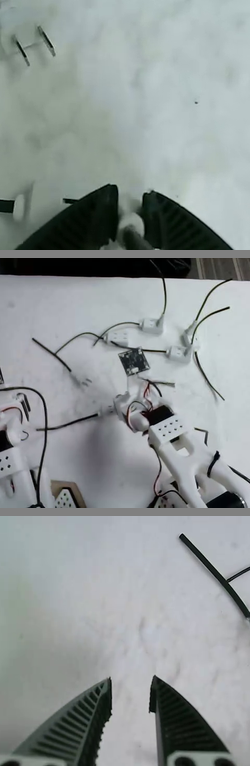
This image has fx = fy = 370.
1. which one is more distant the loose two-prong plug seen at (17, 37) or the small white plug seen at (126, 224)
loose two-prong plug
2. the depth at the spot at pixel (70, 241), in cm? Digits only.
10.4
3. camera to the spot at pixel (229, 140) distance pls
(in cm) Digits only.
17.2
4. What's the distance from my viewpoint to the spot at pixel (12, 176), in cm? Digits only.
18.5
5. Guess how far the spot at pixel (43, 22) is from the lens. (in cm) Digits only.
19.7
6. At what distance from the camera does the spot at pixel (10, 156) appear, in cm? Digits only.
18.7
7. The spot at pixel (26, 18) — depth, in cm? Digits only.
18.5
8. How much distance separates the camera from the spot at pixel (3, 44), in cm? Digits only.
18.8
